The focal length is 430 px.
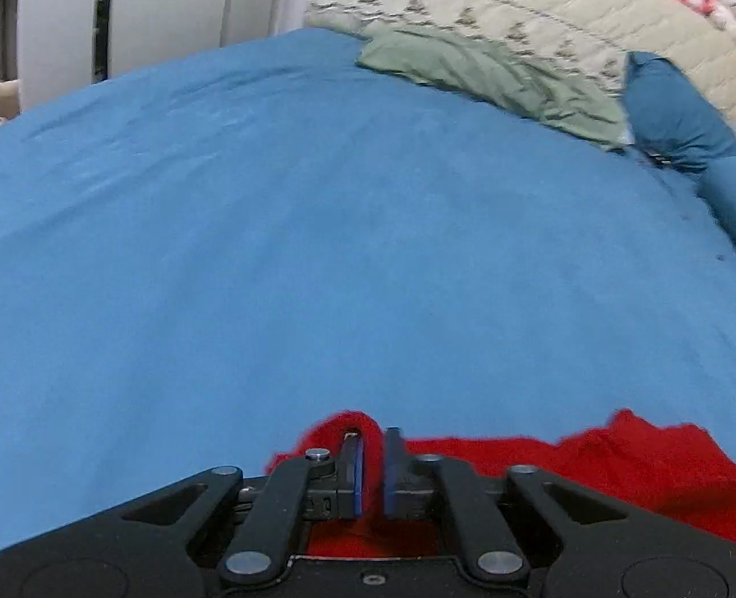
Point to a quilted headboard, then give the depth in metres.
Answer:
[551,15], 1.050 metres

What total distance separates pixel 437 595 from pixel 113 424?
169mm

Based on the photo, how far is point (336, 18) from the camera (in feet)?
3.969

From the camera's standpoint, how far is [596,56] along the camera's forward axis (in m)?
1.073

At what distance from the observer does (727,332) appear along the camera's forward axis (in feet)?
1.170

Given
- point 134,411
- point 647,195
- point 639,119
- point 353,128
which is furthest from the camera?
point 639,119

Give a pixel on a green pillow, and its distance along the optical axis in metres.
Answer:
(494, 84), 0.880 metres

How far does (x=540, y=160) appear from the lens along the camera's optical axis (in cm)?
61.1

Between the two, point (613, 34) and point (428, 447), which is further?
point (613, 34)

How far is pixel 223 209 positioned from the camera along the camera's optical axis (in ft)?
1.020

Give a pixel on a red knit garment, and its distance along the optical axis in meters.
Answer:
[637, 479], 0.181 meters

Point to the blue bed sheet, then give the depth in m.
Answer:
(322, 261), 0.284 m

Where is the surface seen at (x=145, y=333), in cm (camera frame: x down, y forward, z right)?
(1.6, 20.6, -11.9)

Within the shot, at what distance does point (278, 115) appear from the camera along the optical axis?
505 mm

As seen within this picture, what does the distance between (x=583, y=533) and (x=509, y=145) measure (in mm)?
672

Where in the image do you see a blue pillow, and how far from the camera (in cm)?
(671, 113), 95.7 cm

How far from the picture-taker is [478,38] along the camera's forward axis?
1136 mm

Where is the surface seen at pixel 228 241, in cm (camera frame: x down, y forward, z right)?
(-4.1, 28.1, -9.6)

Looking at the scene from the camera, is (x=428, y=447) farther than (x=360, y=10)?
No

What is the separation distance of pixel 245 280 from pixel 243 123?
0.979 ft

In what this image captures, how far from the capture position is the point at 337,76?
2.525 feet

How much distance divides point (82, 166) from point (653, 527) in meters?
0.461
